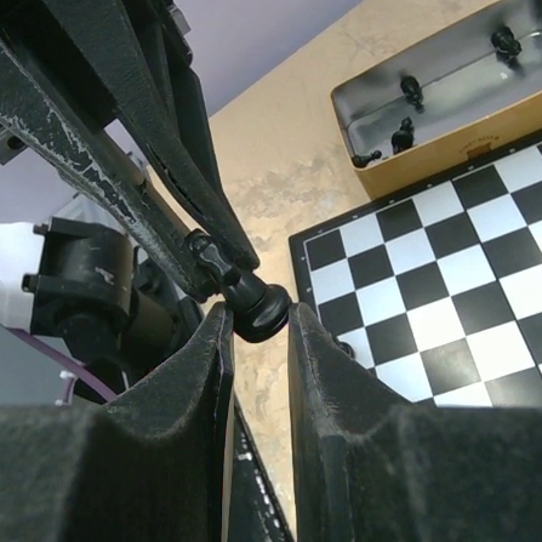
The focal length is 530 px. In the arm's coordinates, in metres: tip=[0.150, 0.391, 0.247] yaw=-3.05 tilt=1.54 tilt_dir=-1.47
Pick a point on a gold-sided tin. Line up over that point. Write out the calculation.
Gold-sided tin: pixel (466, 75)
Where the gripper would land: (262, 313)
Offset right in the picture ≈ 0.088 m
Offset up in the picture ≈ 0.338 m
Picture right, in the arm's axes = (cos(yaw), sin(yaw)) = (cos(-3.05), sin(-3.05)) = (-0.996, -0.091)
Picture up, in the arm's axes = (-sin(yaw), cos(yaw)) = (0.091, -0.996)
Move = offset right · picture right + offset up · picture up = 0.088 · (-0.996, -0.091) + 0.338 · (0.091, -0.996) = (-0.057, -0.345) m
New position = tip + move = (0.150, 0.391) + (-0.057, -0.345) = (0.093, 0.046) m
Length of the move = √((-0.057)² + (-0.345)²) = 0.350 m
Already lined up (within 0.02 m)? 0.350 ≥ 0.02, so no
